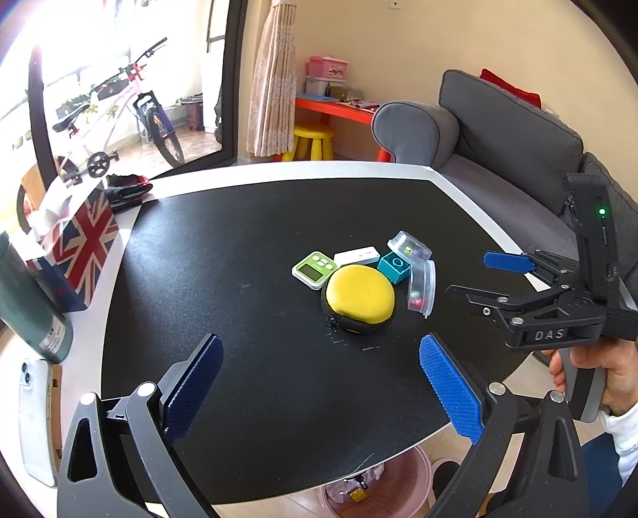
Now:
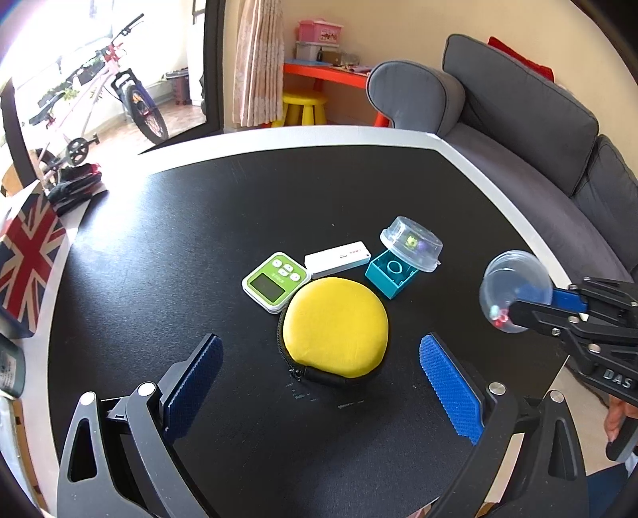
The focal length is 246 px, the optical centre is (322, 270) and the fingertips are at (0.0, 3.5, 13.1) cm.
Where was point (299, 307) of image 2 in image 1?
[336, 279]
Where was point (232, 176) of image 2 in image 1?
[264, 198]
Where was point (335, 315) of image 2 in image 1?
[360, 285]
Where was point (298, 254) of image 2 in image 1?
[328, 253]
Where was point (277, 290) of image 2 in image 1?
[317, 274]
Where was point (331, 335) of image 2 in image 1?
[358, 296]
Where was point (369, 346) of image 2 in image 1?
[383, 305]
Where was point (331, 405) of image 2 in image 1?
[358, 348]
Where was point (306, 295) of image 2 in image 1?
[341, 273]
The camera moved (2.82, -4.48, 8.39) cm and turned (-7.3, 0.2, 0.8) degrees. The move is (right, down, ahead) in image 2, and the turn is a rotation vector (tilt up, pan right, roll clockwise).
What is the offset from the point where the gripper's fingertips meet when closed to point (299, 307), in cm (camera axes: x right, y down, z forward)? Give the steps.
In image 1: (336, 279)
Lens distortion: small
With the camera's turn undone = (336, 279) rotated by (7.3, -0.2, -0.8) degrees = (335, 247)
Shift in y = 247 - 307 = -60 px
Pixels from centre = 247 - 270 = -23 px
Depth = (focal length * move down - pixels from centre * move ahead) / shift = (246 * (-4.48) - (-23) * 8.39) / (-60) = (-1102.08 - (-192.97)) / (-60) = -909.11 / (-60) = 15.2 cm
Right of the camera = (x - centre x) * depth / focal length = (299 - 322) * 15.2 / 246 = -1.4 cm
Down from the camera = (y - centre y) * depth / focal length = (307 - 270) * 15.2 / 246 = 2.3 cm
Offset = (right, down, depth) - fingertips = (-1.4, 2.3, 15.2) - (0.0, 3.5, 13.1) = (-1.4, -1.2, 2.1) cm
Would the fingertips close on that exact spot? no
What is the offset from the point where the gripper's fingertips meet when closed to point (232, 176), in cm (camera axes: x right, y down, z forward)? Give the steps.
In image 1: (264, 198)
Lens distortion: too large to triangulate
Estimated depth: about 28.1 cm
Right of the camera: about -11.4 cm
Down from the camera: about -12.0 cm
Offset = (right, down, depth) - fingertips = (-11.4, -12.0, 28.1) - (0.0, 3.5, 13.1) = (-11.4, -15.5, 15.0) cm
Would the fingertips close on that exact spot? no
